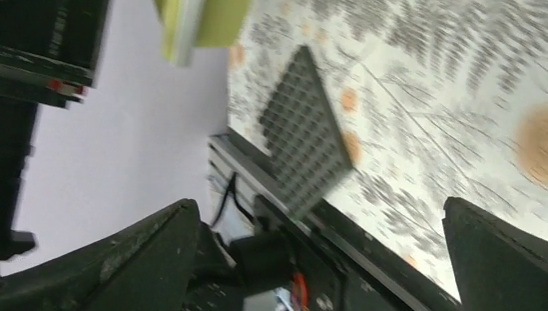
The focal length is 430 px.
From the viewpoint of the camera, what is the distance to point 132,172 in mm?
696

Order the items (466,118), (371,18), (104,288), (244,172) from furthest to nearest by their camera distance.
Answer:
(244,172) > (371,18) > (466,118) > (104,288)

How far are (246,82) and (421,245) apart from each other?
33.3 centimetres

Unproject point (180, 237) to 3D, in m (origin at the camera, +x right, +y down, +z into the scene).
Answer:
(-0.028, 0.025, 0.136)

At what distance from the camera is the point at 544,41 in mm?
190

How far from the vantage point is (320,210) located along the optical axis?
41.7 centimetres

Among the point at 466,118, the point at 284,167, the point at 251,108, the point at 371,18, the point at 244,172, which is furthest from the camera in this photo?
the point at 244,172

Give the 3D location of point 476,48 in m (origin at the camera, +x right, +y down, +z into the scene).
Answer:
(0.112, -0.059, 0.227)

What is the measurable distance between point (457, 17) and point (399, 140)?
0.092 metres

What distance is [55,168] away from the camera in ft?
2.128

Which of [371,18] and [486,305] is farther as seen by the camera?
[371,18]

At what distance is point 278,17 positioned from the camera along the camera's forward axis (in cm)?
44.4

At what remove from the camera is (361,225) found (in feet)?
1.151

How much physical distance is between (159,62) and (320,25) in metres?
0.353

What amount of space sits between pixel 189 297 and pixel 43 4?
0.251 m

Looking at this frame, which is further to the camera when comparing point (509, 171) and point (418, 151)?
point (418, 151)

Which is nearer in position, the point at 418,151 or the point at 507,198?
the point at 507,198

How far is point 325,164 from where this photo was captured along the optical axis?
37.4cm

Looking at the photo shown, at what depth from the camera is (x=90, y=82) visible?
27.6cm

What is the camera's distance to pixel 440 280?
274 mm

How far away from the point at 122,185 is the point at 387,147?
0.502 meters

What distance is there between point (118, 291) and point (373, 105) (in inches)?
9.99

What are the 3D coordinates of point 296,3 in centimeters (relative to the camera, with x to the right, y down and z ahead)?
(2.3, -14.3, 40.6)
